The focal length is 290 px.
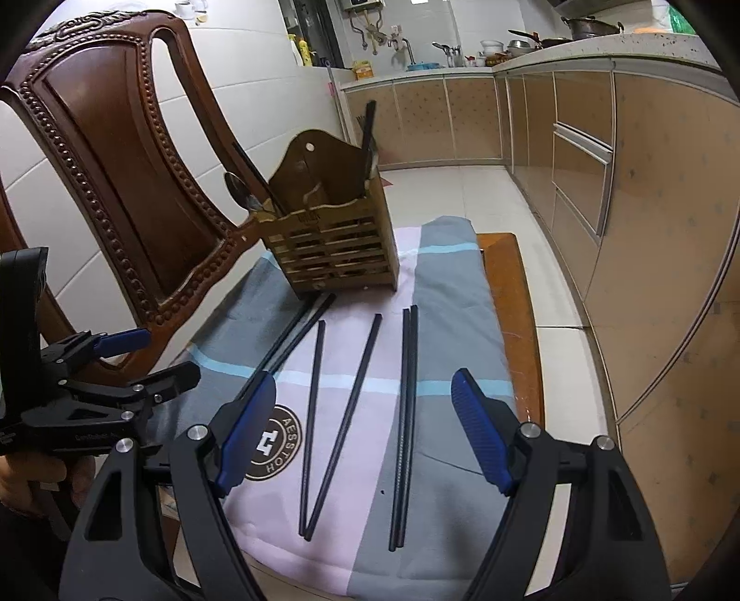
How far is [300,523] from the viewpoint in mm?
159

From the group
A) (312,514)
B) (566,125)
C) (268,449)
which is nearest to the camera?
(312,514)

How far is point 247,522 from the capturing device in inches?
6.60

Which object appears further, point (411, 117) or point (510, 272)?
point (411, 117)

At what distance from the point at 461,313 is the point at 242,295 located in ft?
1.05

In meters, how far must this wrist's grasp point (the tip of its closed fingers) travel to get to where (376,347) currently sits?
0.16

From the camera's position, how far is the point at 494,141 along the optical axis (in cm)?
175.0

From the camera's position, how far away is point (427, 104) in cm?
170.0

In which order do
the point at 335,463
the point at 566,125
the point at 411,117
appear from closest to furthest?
the point at 335,463, the point at 566,125, the point at 411,117

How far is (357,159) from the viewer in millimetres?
296

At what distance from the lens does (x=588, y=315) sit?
63.8 cm

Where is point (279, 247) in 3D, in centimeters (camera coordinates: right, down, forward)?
(-10.5, -6.4, 33.1)

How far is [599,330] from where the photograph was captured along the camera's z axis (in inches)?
22.53

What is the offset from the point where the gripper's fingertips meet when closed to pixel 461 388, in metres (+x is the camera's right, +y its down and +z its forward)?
(0.038, -0.001, -0.022)

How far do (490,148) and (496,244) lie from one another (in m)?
1.94

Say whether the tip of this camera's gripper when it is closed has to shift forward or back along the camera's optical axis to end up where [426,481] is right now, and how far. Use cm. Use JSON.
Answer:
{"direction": "forward", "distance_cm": 4.0}

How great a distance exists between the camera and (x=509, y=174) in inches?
65.23

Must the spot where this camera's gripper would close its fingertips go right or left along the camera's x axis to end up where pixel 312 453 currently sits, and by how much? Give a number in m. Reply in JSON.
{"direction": "left", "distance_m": 0.045}

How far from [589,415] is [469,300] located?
565mm

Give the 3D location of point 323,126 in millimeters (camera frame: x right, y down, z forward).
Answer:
(-262, -1057, 1490)

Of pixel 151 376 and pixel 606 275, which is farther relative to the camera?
pixel 606 275

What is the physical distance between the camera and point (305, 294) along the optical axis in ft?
1.27

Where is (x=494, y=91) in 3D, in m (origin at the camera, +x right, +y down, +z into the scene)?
(0.916, -1.485, 1.471)

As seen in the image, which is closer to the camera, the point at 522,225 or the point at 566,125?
the point at 566,125

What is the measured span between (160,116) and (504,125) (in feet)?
6.60

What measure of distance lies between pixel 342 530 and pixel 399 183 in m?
2.00

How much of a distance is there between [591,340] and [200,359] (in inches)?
37.29
